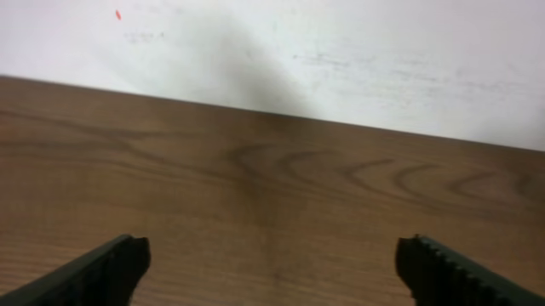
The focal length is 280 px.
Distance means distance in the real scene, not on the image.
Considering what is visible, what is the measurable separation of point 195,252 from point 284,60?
312 mm

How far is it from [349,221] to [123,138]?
403 millimetres

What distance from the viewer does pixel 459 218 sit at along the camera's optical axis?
47.0cm

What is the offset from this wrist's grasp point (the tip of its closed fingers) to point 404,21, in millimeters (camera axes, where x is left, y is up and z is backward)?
(-163, 198, -246)

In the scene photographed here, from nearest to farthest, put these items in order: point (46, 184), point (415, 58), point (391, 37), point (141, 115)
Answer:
point (391, 37) → point (415, 58) → point (46, 184) → point (141, 115)

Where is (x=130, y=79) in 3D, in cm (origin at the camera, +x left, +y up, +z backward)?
(25.2, 12.9, -48.1)

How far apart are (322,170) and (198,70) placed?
26.6cm

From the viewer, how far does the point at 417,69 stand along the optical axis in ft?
1.328

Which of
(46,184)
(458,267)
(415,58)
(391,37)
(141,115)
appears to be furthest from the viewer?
(141,115)

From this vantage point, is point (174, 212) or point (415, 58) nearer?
point (415, 58)

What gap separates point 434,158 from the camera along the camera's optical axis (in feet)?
1.716

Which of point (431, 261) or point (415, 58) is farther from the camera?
point (415, 58)

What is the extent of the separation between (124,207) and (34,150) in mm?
185

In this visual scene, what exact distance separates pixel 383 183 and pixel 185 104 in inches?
15.29

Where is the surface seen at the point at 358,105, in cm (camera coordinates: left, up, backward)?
(-14.9, 8.4, -48.8)

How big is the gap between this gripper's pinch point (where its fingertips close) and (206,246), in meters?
0.341

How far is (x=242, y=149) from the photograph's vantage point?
0.488 metres

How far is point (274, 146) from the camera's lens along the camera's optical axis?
497 mm

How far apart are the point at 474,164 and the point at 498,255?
0.548 feet

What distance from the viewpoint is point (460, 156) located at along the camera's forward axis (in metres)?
0.532

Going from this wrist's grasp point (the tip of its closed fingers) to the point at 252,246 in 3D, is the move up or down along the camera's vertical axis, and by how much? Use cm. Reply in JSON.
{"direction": "down", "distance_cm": 10.6}

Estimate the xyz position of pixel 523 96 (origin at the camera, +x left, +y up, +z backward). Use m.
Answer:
(-0.392, 0.090, -0.432)

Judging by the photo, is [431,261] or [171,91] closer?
[431,261]

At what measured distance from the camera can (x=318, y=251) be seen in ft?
1.379

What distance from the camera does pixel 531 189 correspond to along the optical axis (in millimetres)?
514

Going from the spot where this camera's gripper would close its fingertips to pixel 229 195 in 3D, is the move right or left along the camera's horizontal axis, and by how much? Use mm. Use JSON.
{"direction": "left", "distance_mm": 72}

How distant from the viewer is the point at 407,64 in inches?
15.64
